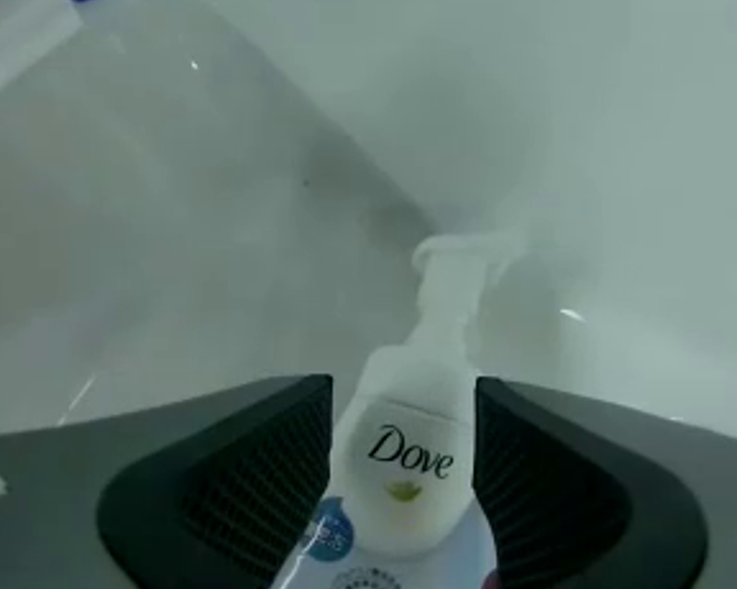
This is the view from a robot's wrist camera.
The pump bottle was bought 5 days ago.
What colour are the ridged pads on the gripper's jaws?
The ridged pads are black.
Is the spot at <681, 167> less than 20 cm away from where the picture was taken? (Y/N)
Y
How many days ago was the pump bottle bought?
The pump bottle was bought 5 days ago.
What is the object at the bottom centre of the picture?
It is a pump bottle with a Dove label.
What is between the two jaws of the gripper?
A white Dove pump bottle is between the jaws.
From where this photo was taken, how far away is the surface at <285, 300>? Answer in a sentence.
The depth is 17.6 cm.
